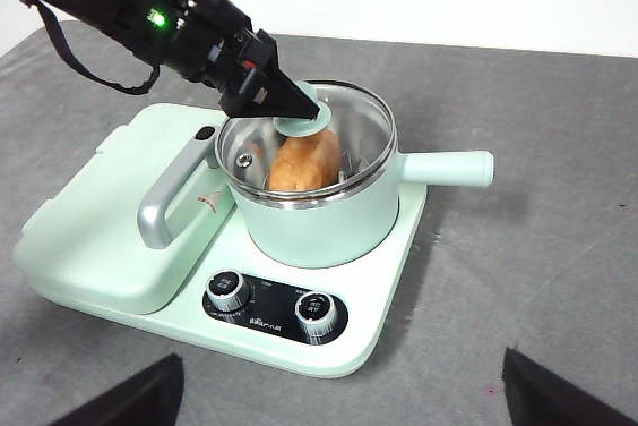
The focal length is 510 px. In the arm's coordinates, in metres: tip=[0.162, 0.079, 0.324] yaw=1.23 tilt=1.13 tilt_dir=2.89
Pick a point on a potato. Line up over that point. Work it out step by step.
Potato: pixel (305, 161)
Where the gripper would land: below the image
Offset right in the image ~ -0.061 m
Offset up in the image ~ 0.288 m
Image right, in the arm's axes = (cos(yaw), sin(yaw)) = (cos(1.23), sin(1.23)) = (0.334, 0.942)
Image up, in the arm's axes = (-sin(yaw), cos(yaw)) = (-0.942, 0.334)
Move = offset right * image right + offset up * image up = -0.061 * (0.334, 0.942) + 0.288 * (-0.942, 0.334) = (-0.292, 0.039) m
New position = tip + move = (0.162, 0.079) + (-0.292, 0.039) = (-0.130, 0.118) m
Length of the move = sqrt((-0.292)**2 + 0.039**2) = 0.295 m
Lined up to begin with (within 0.02 m)? 0.295 >= 0.02, so no
